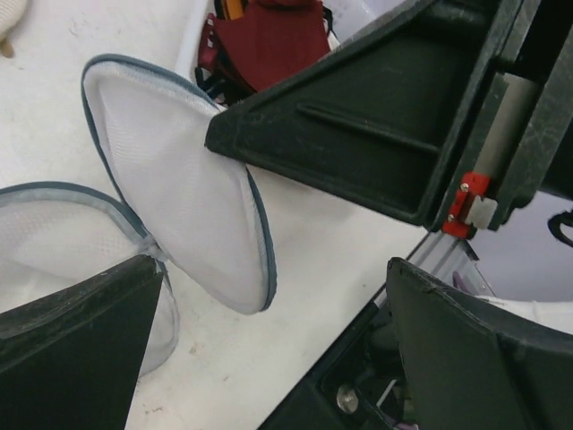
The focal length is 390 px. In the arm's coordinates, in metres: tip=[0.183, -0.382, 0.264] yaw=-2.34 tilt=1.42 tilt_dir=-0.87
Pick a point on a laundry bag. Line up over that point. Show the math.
Laundry bag: pixel (175, 179)
Where the gripper would land: (250, 276)
Gap right in the picture ≈ -0.038 m
Gap up in the picture ≈ 0.033 m
Picture right, in the arm's axes = (cos(yaw), sin(yaw)) = (cos(-2.34), sin(-2.34)) = (-0.696, -0.718)
Picture up, in the arm's axes = (-sin(yaw), cos(yaw)) = (0.718, -0.696)
Move = gap right × picture right + gap up × picture up = -0.038 × (-0.696, -0.718) + 0.033 × (0.718, -0.696) = (0.050, 0.004) m
Goal = tip + move = (0.183, -0.382) + (0.050, 0.004) = (0.233, -0.378) m
Distance to move = √(0.050² + 0.004²) = 0.050 m
Lined up already (within 0.02 m)? 0.050 ≥ 0.02, so no
